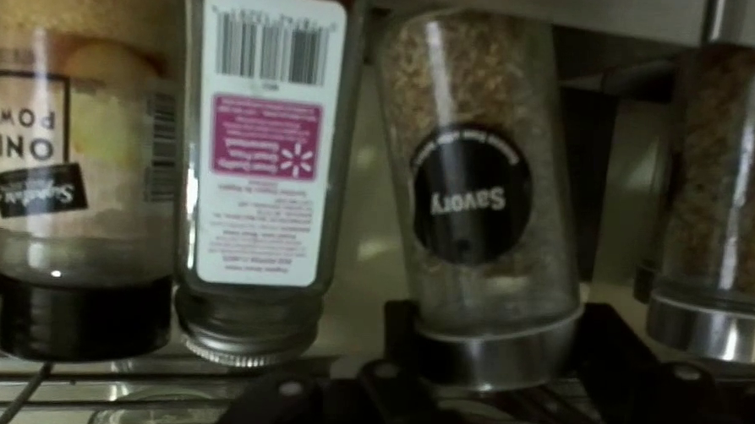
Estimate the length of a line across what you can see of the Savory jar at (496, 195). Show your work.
True size ≈ 4.1 cm
Edges: (397, 208), (567, 186)
Apparent size = √((567 - 397)² + (208 - 186)²) = 171 px
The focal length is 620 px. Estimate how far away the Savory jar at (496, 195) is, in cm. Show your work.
Depth = focal length · true size / apparent size = 620 · 4.1 / 171 = 14.9 cm
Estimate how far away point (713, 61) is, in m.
0.159
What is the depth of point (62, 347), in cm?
15.2
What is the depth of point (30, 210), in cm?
14.5
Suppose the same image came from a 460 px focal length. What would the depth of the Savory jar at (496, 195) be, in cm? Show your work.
Depth = focal length · true size / apparent size = 460 · 4.1 / 171 = 11.0 cm
